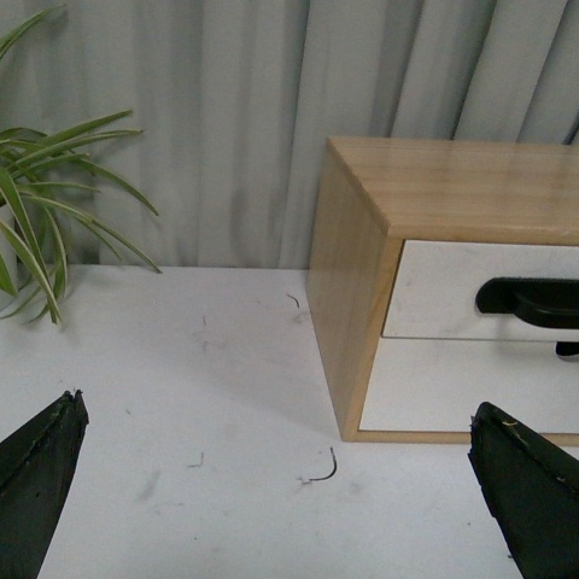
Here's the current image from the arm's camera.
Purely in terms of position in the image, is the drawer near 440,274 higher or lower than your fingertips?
higher
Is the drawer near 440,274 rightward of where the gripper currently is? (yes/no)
yes
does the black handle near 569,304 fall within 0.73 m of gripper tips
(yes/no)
yes
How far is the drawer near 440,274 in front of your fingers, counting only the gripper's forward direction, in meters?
0.218
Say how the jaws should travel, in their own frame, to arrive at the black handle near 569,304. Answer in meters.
right: 0.223 / down: 0.097 / forward: 0.200
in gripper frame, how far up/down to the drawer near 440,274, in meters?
down: 0.084
